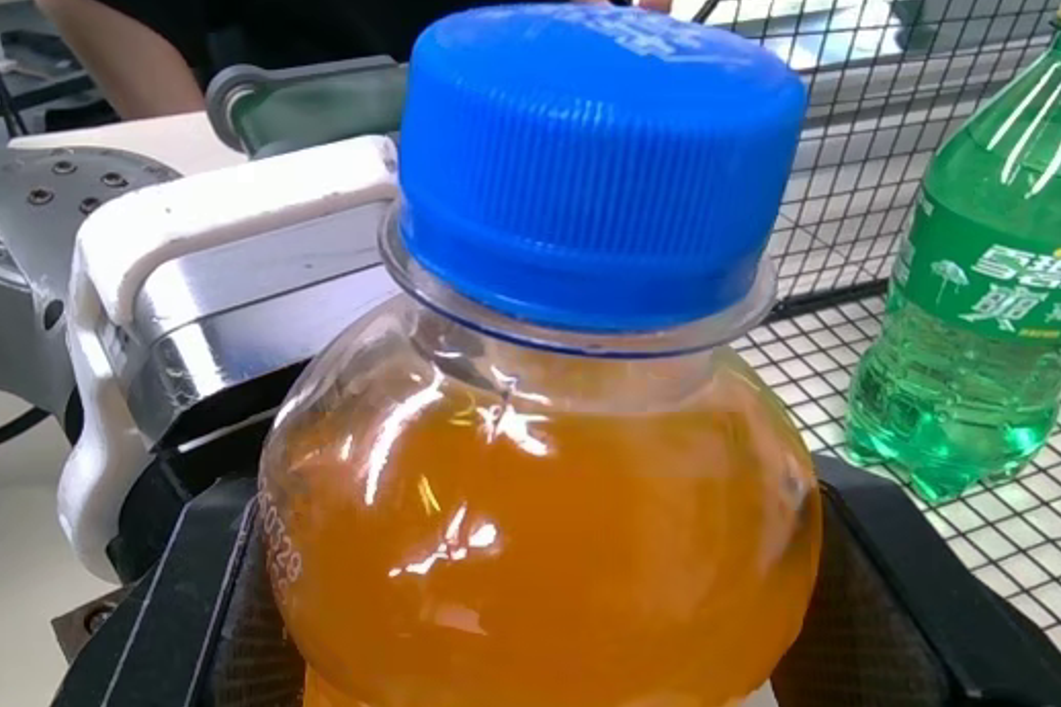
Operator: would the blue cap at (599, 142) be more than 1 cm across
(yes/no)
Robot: Yes.
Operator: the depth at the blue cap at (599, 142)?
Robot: Approximately 51 mm.
